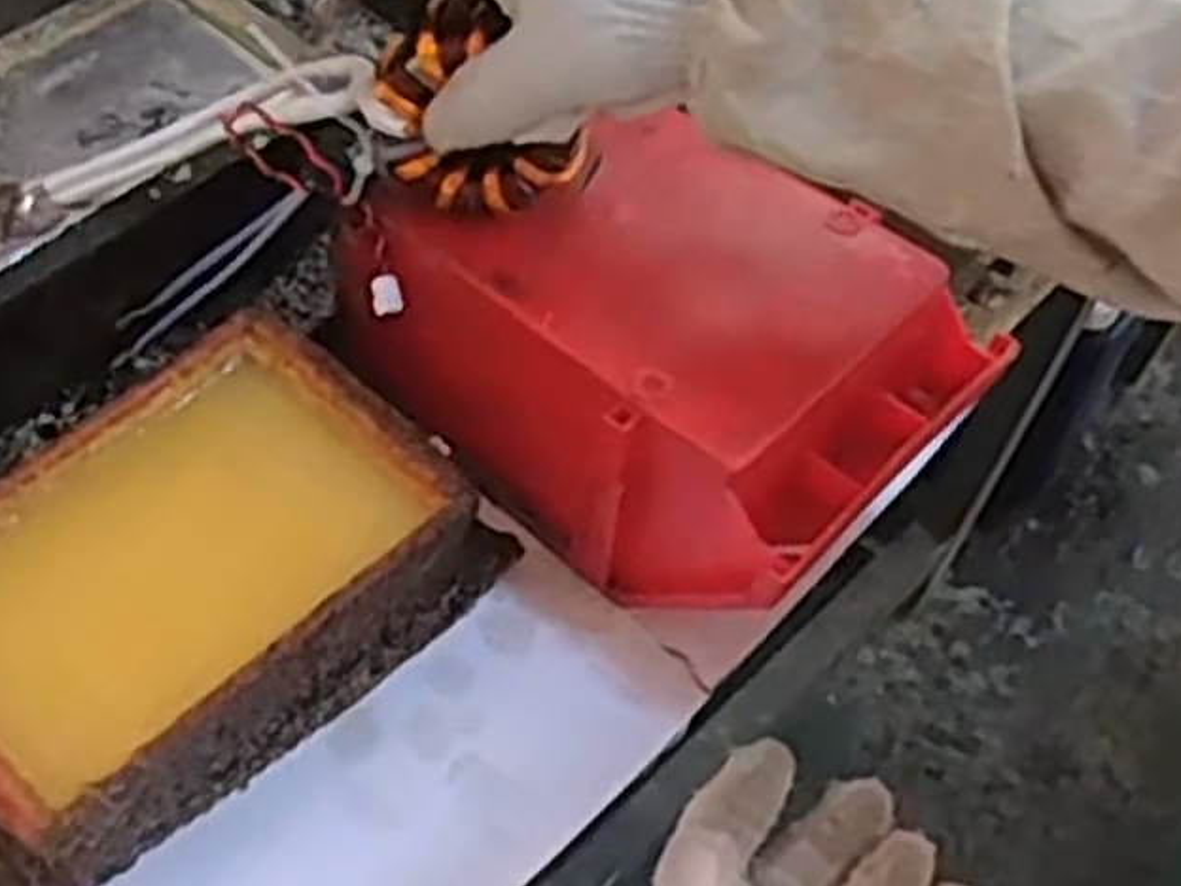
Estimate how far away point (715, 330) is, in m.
0.523
